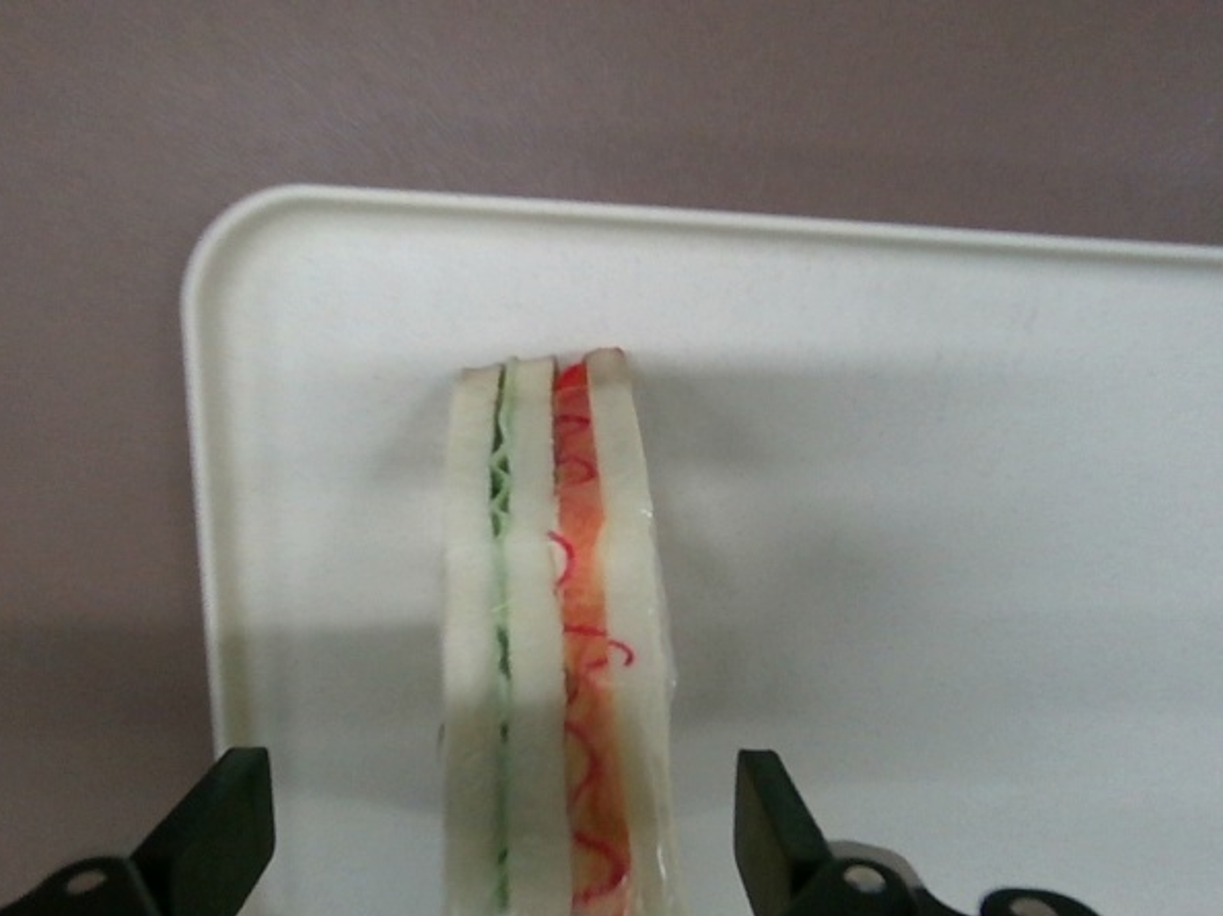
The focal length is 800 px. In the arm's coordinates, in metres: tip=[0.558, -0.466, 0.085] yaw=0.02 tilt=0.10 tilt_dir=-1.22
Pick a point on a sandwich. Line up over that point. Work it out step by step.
Sandwich: pixel (554, 659)
Going straight down, the gripper lands at: (510, 760)
Error right in the picture ≈ 0.009 m
Error up in the picture ≈ 0.024 m
Picture right, in the arm's axes = (cos(yaw), sin(yaw)) = (cos(0.02), sin(0.02)) = (1.000, 0.020)
Picture up, in the arm's axes = (-sin(yaw), cos(yaw)) = (-0.020, 1.000)
Move = error right × picture right + error up × picture up = 0.009 × (1.000, 0.020) + 0.024 × (-0.020, 1.000) = (0.009, 0.024) m
Target = tip + move = (0.558, -0.466) + (0.009, 0.024) = (0.567, -0.442) m
Length of the move = √(0.009² + 0.024²) = 0.026 m
Lined up to begin with (within 0.02 m)? 0.026 ≥ 0.02, so no
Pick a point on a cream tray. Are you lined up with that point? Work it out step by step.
Cream tray: pixel (894, 517)
Going straight down, the gripper lands at: (510, 760)
Error right in the picture ≈ 0.115 m
Error up in the picture ≈ 0.027 m
Picture right, in the arm's axes = (cos(yaw), sin(yaw)) = (cos(0.02), sin(0.02)) = (1.000, 0.020)
Picture up, in the arm's axes = (-sin(yaw), cos(yaw)) = (-0.020, 1.000)
Move = error right × picture right + error up × picture up = 0.115 × (1.000, 0.020) + 0.027 × (-0.020, 1.000) = (0.114, 0.029) m
Target = tip + move = (0.558, -0.466) + (0.114, 0.029) = (0.672, -0.437) m
Length of the move = √(0.114² + 0.029²) = 0.118 m
Lined up (within 0.02 m)? 0.118 ≥ 0.02, so no
